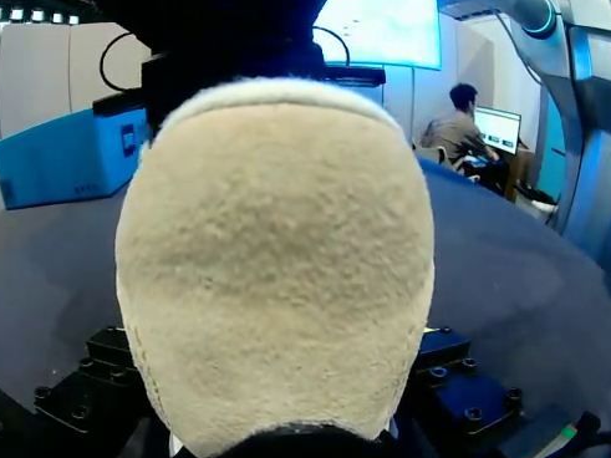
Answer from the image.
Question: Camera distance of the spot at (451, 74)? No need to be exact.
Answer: Around 190 centimeters.

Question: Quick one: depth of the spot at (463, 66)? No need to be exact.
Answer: Estimated at 186 centimeters.

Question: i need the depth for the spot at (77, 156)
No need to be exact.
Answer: 27 centimeters.

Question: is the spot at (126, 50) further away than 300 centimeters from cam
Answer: nope

